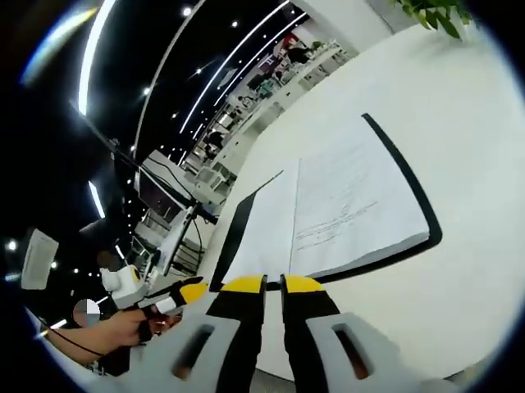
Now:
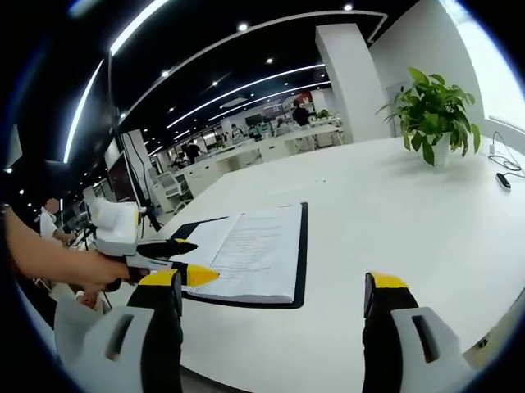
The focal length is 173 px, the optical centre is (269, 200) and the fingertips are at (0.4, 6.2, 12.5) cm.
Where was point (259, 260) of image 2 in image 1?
[357, 198]
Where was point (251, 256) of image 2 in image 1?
[343, 198]
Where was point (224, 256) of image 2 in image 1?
[306, 215]
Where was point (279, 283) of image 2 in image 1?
[404, 216]
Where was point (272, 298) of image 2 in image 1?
[406, 243]
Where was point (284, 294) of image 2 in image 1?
[417, 232]
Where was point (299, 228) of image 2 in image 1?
[379, 140]
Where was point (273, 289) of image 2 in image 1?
[401, 227]
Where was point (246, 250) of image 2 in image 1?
[332, 194]
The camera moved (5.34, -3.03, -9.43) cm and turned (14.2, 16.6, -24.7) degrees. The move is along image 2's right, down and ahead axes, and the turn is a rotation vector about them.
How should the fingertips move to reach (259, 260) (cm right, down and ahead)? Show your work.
Match in image 1: (357, 198)
Lens distortion: too large to triangulate
Depth by eye ≈ 31.5 cm
Right of the camera ≈ -1.9 cm
Down from the camera ≈ 11.6 cm
Offset = (right, down, depth) - fingertips = (-1.9, 11.6, 31.5) - (0.4, 6.2, 12.5) = (-2.3, 5.4, 19.0) cm
Would the fingertips close on that exact spot? no
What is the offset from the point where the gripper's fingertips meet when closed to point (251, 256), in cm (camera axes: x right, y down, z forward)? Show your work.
Match in image 1: (343, 198)
Lens distortion: too large to triangulate
Depth by eye ≈ 33.4 cm
Right of the camera ≈ -3.7 cm
Down from the camera ≈ 11.4 cm
Offset = (right, down, depth) - fingertips = (-3.7, 11.4, 33.4) - (0.4, 6.2, 12.5) = (-4.1, 5.2, 20.9) cm
Would the fingertips close on that exact spot? no
